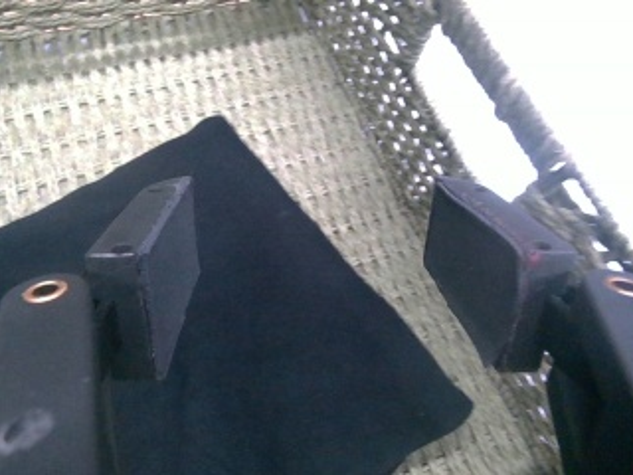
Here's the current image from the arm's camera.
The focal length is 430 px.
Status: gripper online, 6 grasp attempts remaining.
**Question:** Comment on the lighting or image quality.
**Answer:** The image is a little soft and grainy, and the upper right is overexposed.

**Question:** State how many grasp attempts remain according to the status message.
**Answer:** 6 grasp attempts

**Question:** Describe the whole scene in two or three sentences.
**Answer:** A dark cloth lies flat on a light-coloured woven surface, with one corner pointing towards the top of the photo and another towards the lower right. Woven sides rise at the top and right, and the right side has an opening with a bright area beyond it. Two dark gripper fingers reach in from the lower left and lower right, with nothing held between them.

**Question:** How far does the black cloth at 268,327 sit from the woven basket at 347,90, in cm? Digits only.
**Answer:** 16.4

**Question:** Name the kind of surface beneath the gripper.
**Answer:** A woven, wicker-like surface, partly covered by fabric

